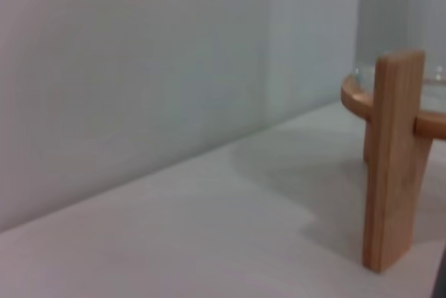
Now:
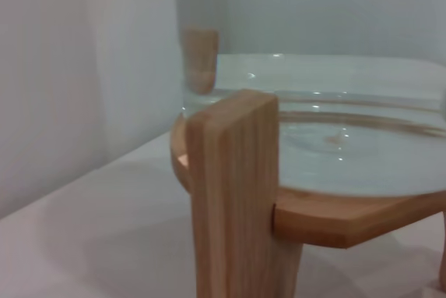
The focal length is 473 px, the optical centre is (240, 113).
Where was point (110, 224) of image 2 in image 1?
[280, 161]
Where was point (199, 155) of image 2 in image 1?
[382, 76]
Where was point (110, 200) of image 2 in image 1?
[277, 148]
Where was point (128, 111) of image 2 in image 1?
[285, 92]
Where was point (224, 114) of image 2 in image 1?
[396, 57]
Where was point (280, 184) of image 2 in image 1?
[420, 108]
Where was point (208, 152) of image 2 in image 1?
[388, 74]
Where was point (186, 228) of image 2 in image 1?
[334, 168]
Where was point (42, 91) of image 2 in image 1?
[237, 69]
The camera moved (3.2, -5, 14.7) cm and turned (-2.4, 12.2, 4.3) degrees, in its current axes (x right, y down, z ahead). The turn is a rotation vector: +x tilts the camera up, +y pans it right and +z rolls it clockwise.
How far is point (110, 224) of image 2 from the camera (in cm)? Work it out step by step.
Same point in image 1: (280, 161)
Lens distortion: small
Corrected for the turn = (280, 161) rotated by (2.4, -12.2, -4.3) degrees = (182, 142)
Parallax in y = 142 - 224 = -82 px
Pixels from centre = 142 - 113 = 29 px
Depth = (focal length × move down - pixels from centre × move ahead) / parallax = (473 × (-5) - 29 × 14.7) / (-82) = (-2365 - 426.3) / (-82) = -2791.3 / (-82) = 34.0 cm
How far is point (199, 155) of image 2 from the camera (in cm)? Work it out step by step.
Same point in image 1: (382, 76)
Lens distortion: small
Corrected for the turn = (382, 76) rotated by (2.4, -12.2, -4.3) degrees = (274, 51)
Parallax in y = 51 - 155 = -104 px
Pixels from centre = 51 - 113 = -62 px
Depth = (focal length × move down - pixels from centre × move ahead) / parallax = (473 × (-5) - (-62) × 14.7) / (-104) = (-2365 - (-911.4)) / (-104) = -1453.6 / (-104) = 14.0 cm
